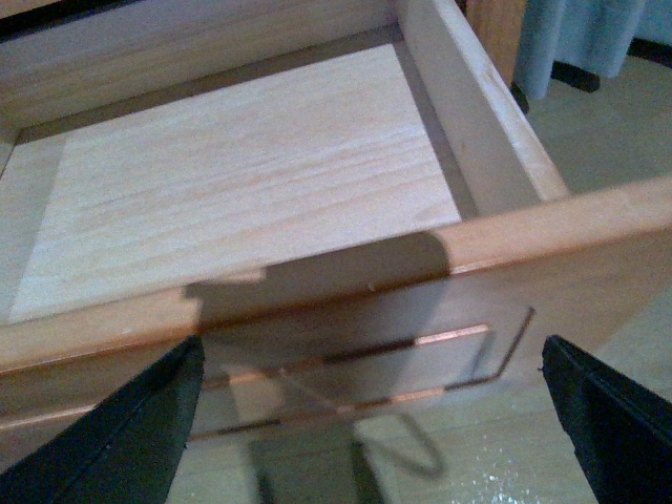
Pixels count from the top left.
What's the camera depth reading for the surface at x=180, y=381 (meters)? Roughly is fine. Just the number. -> 0.09
What's the depth of the surface at x=326, y=113 in this frame (meters)? Roughly is fine. Just the number. -> 0.29
Identify whichever of the surface at x=105, y=144 and the surface at x=55, y=459 lies farther from the camera. -> surface at x=105, y=144
i need the depth for the surface at x=274, y=391
Report lengths in meters. Roughly is fine. Just the number. -> 0.15
For the log: distance between the surface at x=311, y=29 and the surface at x=326, y=113 (meters)? Roughly is fine. Just the number. -> 0.08
Find which of the surface at x=395, y=154 and the surface at x=311, y=29 lies farther from the camera. -> surface at x=311, y=29
If I drew a straight line from the surface at x=105, y=144 to the surface at x=55, y=459, how long would it be (meters)? Roughly is fine. Just the number. -> 0.31
Tell me the distance between the surface at x=395, y=154 and the surface at x=180, y=381. Report lengths in meters. Roughly is fine. Just the number. -> 0.20
